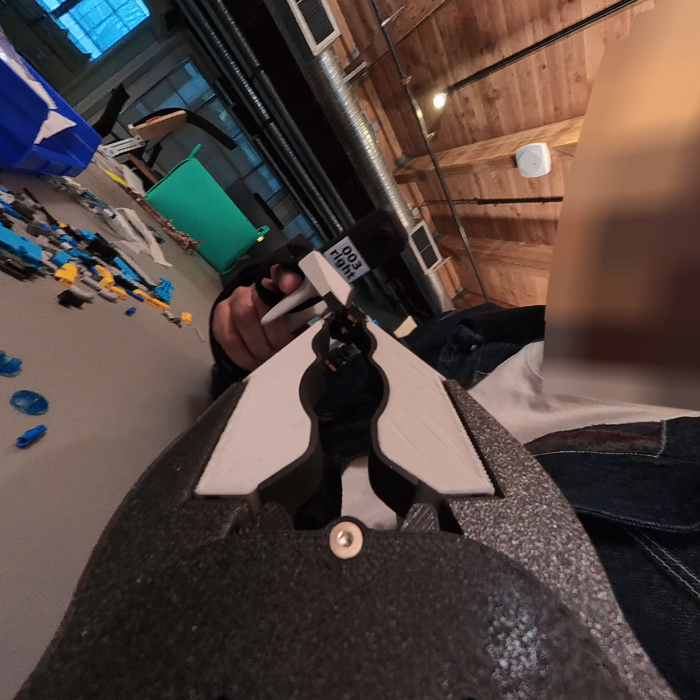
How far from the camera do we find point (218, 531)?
0.056m

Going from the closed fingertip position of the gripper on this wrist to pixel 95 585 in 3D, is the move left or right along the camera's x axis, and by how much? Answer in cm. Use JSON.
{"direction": "left", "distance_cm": 4.3}

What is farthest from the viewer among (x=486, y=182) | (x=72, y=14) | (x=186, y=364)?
(x=72, y=14)

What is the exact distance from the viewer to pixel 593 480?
21.2 centimetres

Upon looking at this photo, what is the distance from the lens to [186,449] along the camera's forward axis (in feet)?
0.236

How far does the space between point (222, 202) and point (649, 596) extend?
149.6 centimetres

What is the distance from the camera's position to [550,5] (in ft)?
6.427

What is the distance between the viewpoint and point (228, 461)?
6.9cm

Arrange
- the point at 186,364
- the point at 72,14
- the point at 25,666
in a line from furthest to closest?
the point at 72,14 → the point at 186,364 → the point at 25,666

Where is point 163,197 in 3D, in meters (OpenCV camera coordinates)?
(-0.738, -0.603, 1.161)

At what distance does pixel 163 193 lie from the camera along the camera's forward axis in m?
1.159

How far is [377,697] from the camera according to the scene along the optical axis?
0.120ft

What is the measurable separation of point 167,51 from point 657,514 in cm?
763.2

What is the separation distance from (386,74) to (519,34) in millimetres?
1645

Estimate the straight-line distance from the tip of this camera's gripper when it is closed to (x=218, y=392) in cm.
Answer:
26.4

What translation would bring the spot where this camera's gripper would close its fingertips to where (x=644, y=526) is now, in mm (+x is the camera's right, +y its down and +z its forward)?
(183, 124, 30)

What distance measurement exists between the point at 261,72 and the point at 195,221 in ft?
15.726

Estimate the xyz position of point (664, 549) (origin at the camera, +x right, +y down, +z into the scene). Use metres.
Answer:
(0.189, 0.120, 0.177)

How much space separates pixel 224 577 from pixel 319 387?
0.064 metres

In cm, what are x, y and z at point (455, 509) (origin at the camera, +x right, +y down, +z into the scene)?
(2.2, 3.3, 6.1)

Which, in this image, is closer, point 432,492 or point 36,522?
point 432,492

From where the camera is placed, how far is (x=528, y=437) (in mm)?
270

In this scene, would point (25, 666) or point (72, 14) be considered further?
point (72, 14)

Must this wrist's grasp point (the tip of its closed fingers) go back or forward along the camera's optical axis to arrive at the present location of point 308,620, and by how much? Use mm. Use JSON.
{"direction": "back", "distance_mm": 110}

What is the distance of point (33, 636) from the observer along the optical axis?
104mm

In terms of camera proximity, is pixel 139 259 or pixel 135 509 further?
pixel 139 259

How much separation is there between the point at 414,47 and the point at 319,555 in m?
4.192
